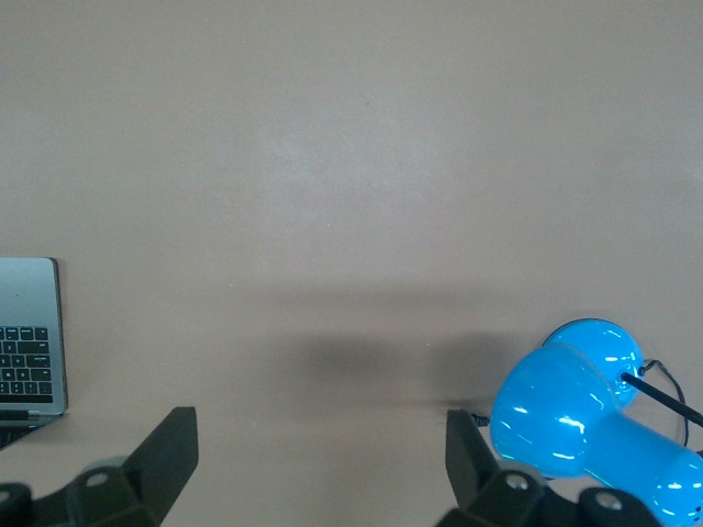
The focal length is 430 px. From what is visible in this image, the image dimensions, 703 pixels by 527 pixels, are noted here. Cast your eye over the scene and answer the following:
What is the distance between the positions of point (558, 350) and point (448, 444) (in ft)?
0.834

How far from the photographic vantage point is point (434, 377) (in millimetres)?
561

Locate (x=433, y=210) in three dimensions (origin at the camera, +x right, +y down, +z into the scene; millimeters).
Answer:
(100, -69, 537)

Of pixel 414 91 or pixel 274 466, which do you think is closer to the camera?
pixel 414 91

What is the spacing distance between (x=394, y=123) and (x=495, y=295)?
254mm

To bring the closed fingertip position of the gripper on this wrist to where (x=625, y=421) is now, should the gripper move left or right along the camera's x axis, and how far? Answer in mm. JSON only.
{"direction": "right", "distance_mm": 207}

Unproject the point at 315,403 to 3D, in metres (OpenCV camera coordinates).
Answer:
(-0.051, 0.185, 0.566)

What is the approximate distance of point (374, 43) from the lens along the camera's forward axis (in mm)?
514

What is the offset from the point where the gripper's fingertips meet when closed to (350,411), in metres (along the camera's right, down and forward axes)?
(0.006, 0.135, 0.403)

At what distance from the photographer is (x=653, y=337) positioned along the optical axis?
0.553 metres

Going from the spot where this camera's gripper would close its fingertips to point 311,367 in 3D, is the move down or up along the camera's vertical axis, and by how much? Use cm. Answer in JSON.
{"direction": "down", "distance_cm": 7.5}

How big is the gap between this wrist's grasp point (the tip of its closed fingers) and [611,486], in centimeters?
24.5

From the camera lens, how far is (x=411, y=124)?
0.525 metres

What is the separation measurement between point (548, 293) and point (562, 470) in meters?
0.275

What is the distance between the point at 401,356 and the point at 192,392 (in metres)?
0.282

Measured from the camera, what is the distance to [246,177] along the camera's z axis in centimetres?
53.4

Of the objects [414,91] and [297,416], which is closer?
[414,91]

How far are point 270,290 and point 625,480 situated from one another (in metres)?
0.410

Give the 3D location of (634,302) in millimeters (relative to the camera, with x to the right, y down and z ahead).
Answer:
(364, 49, 548)

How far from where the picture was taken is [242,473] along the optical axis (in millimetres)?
578

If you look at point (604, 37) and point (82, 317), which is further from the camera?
point (82, 317)

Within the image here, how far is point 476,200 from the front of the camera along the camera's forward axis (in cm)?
53.5

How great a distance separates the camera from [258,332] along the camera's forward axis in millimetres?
556

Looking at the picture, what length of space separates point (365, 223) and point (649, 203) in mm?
362

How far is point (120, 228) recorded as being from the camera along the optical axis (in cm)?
54.2
